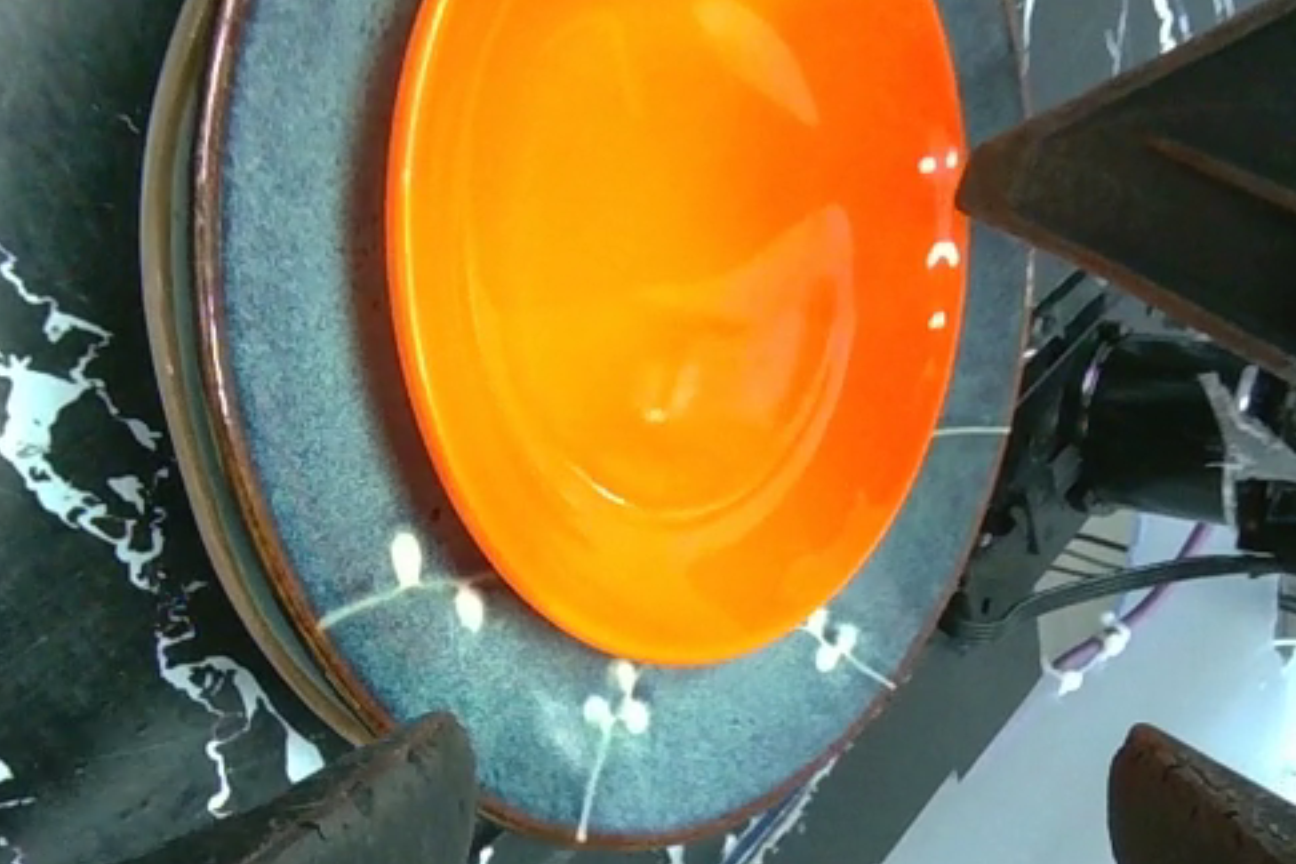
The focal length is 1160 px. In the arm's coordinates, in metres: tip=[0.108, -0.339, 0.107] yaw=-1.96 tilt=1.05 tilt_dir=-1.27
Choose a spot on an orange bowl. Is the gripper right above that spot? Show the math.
Orange bowl: pixel (681, 233)
Where the gripper would land: (457, 642)
Offset right in the picture ~ 0.064 m
Offset up in the picture ~ 0.064 m
Picture right, in the arm's axes = (cos(yaw), sin(yaw)) = (cos(-1.96), sin(-1.96)) = (-0.379, -0.925)
Picture up, in the arm's axes = (-sin(yaw), cos(yaw)) = (0.925, -0.379)
Move = offset right * picture right + offset up * picture up = 0.064 * (-0.379, -0.925) + 0.064 * (0.925, -0.379) = (0.035, -0.083) m
New position = tip + move = (0.108, -0.339) + (0.035, -0.083) = (0.143, -0.422) m
Distance to move = sqrt(0.035**2 + (-0.083)**2) = 0.090 m
Lined up (within 0.02 m)? 0.090 >= 0.02, so no
